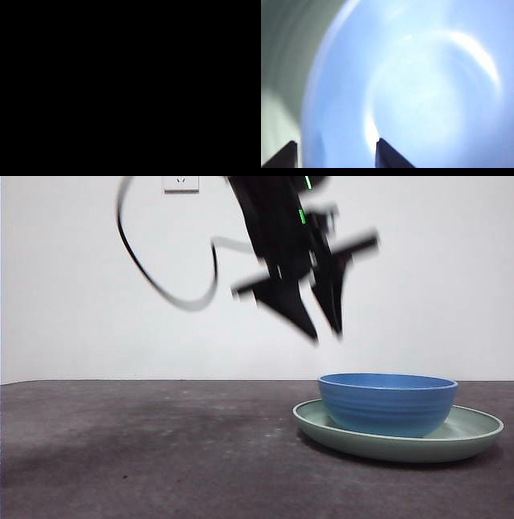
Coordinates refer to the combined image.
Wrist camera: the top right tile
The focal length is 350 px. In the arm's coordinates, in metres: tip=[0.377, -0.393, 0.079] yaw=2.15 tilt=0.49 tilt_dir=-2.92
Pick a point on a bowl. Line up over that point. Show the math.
Bowl: pixel (449, 74)
Going straight down, the gripper lands at: (333, 144)
Error right in the image ≈ 0.061 m
Error up in the image ≈ 0.031 m
Image right, in the arm's axes = (cos(yaw), sin(yaw)) = (cos(2.15), sin(2.15)) = (-0.547, 0.837)
Image up, in the arm's axes = (-sin(yaw), cos(yaw)) = (-0.837, -0.547)
Move = error right × image right + error up × image up = 0.061 × (-0.547, 0.837) + 0.031 × (-0.837, -0.547) = (-0.059, 0.034) m
Target = tip + move = (0.377, -0.393) + (-0.059, 0.034) = (0.318, -0.359) m
Distance to move = √((-0.059)² + 0.034²) = 0.068 m
Already lined up (within 0.02 m)? 0.068 ≥ 0.02, so no
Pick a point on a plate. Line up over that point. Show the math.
Plate: pixel (270, 57)
Going straight down, the gripper lands at: (333, 144)
Error right in the image ≈ -0.024 m
Error up in the image ≈ 0.036 m
Image right, in the arm's axes = (cos(yaw), sin(yaw)) = (cos(2.15), sin(2.15)) = (-0.547, 0.837)
Image up, in the arm's axes = (-sin(yaw), cos(yaw)) = (-0.837, -0.547)
Move = error right × image right + error up × image up = -0.024 × (-0.547, 0.837) + 0.036 × (-0.837, -0.547) = (-0.017, -0.040) m
Target = tip + move = (0.377, -0.393) + (-0.017, -0.040) = (0.360, -0.433) m
Distance to move = √((-0.017)² + (-0.040)²) = 0.043 m
Already lined up (within 0.02 m)? 0.043 ≥ 0.02, so no
